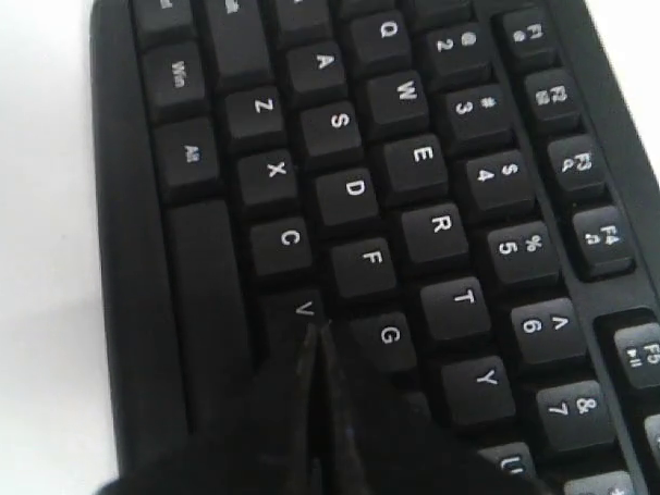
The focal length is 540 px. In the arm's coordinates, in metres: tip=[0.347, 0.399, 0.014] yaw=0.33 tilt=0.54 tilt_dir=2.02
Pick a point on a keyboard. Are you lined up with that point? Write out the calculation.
Keyboard: at (399, 162)
Going straight down, the gripper lands at: (318, 387)
Gap right in the picture ≈ 0.019 m
Gap up in the picture ≈ 0.057 m
Picture right, in the arm's axes = (cos(yaw), sin(yaw)) = (cos(0.33), sin(0.33)) = (0.946, 0.324)
Picture up, in the arm's axes = (-sin(yaw), cos(yaw)) = (-0.324, 0.946)
Move = gap right * picture right + gap up * picture up = 0.019 * (0.946, 0.324) + 0.057 * (-0.324, 0.946) = (0.000, 0.060) m
Goal = tip + move = (0.347, 0.399) + (0.000, 0.060) = (0.347, 0.459) m
Distance to move = sqrt(0.000^2 + 0.060^2) = 0.060 m
Lined up (within 0.02 m)? 0.060 >= 0.02, so no
